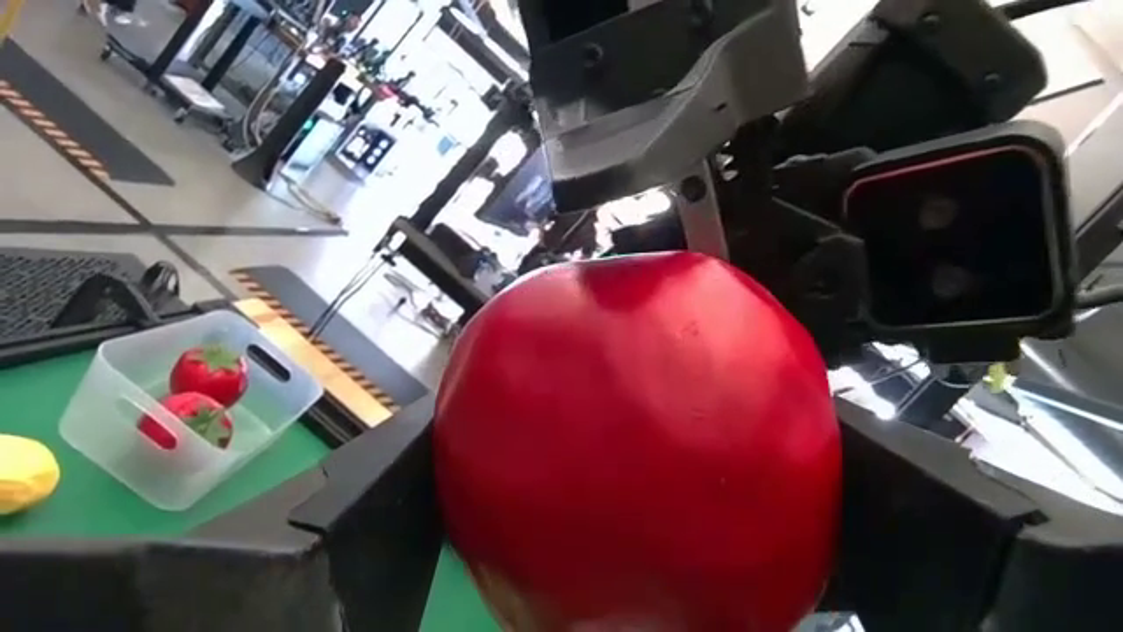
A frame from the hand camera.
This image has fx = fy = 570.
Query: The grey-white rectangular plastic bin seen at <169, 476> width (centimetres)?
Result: I'd put it at 14.9cm.
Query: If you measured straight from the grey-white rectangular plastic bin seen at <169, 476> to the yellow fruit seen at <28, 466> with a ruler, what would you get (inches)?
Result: Somewhere around 3.7in.
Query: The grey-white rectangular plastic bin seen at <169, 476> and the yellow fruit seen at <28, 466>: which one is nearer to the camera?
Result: The yellow fruit is in front.
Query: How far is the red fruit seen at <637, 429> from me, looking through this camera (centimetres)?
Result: It's about 7.4cm away.
